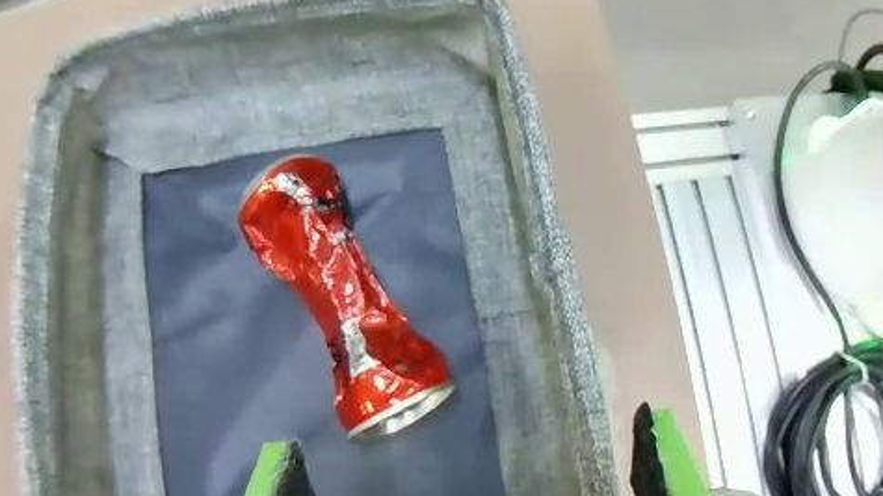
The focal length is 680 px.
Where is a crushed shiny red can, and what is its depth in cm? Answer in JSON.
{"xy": [296, 216], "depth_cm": 28.3}
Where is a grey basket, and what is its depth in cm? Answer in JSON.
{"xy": [151, 99], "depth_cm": 31.7}
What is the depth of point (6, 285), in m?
0.325
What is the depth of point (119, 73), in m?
0.296
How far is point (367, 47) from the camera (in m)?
0.317
